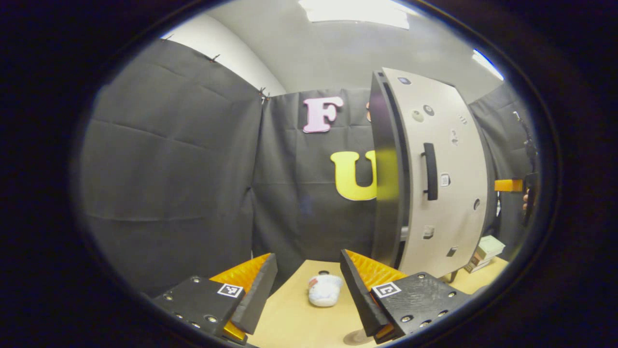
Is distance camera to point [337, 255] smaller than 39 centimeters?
no
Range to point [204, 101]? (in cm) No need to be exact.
66
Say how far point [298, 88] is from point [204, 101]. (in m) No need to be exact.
2.53
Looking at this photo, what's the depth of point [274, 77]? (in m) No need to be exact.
2.21
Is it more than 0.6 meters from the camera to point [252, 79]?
yes
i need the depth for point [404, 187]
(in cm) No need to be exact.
38
